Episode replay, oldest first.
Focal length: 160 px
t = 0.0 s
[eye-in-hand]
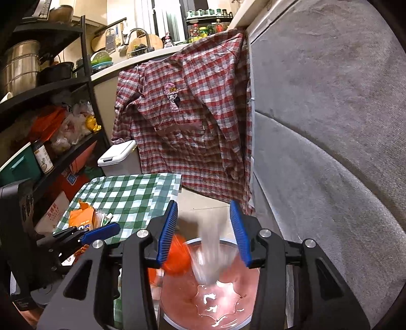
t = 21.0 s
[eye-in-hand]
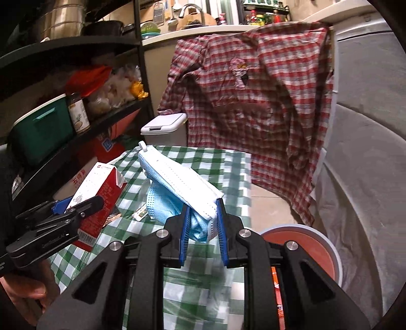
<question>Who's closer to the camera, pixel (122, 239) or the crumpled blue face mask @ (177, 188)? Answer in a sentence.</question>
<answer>The crumpled blue face mask @ (177, 188) is closer.</answer>
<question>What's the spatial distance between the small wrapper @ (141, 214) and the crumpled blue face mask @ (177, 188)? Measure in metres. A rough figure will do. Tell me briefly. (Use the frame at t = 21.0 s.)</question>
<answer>0.26 m</answer>
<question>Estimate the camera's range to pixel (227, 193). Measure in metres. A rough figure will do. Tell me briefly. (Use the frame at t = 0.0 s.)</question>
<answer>0.78 m or so.</answer>
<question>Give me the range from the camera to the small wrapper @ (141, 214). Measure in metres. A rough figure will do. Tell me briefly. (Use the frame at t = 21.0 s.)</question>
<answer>Roughly 0.33 m.</answer>
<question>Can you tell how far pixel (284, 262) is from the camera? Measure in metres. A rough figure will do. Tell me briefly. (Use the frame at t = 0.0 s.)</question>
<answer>Maybe 0.05 m.</answer>
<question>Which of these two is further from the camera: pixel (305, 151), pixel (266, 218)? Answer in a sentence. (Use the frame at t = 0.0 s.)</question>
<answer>Pixel (266, 218) is further away.</answer>
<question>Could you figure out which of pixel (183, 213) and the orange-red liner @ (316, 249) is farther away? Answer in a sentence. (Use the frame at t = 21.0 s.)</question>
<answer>My answer is the orange-red liner @ (316, 249).</answer>
